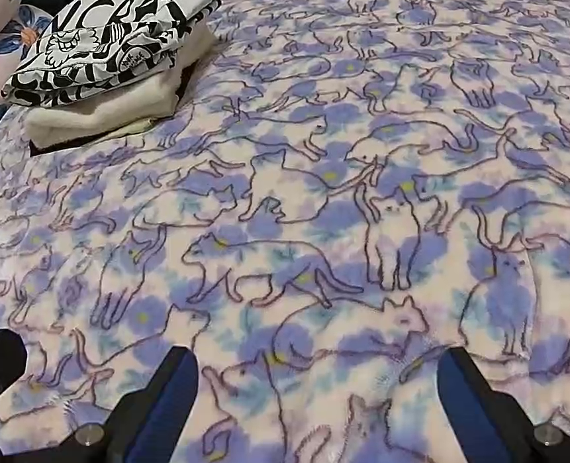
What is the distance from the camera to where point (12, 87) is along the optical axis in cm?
47.4

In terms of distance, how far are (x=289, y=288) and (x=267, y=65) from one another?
15.13 inches

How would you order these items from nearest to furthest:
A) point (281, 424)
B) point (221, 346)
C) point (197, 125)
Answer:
point (281, 424)
point (221, 346)
point (197, 125)

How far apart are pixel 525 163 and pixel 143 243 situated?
386 mm

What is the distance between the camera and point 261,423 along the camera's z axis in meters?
0.23

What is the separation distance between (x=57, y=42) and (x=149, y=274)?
1.464 ft

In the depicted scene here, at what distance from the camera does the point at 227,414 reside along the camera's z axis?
0.24m

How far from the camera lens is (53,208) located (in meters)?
0.46

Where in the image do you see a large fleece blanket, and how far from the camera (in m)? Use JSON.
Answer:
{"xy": [449, 160], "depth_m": 0.372}

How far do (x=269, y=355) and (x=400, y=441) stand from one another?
4.18 inches

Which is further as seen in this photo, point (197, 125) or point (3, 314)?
point (197, 125)

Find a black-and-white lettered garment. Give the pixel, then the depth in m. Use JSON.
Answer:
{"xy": [118, 41], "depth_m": 0.474}

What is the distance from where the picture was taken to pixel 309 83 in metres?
0.51

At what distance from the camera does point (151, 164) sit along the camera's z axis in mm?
471

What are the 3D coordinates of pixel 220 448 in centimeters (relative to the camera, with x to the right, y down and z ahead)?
(-4.2, 13.3, 22.3)

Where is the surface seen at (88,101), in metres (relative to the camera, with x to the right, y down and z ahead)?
(-0.287, -0.188, 0.520)

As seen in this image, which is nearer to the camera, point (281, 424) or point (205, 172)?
point (281, 424)

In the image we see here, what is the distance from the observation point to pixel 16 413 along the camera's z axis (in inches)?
10.00

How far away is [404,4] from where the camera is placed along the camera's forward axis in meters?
0.62
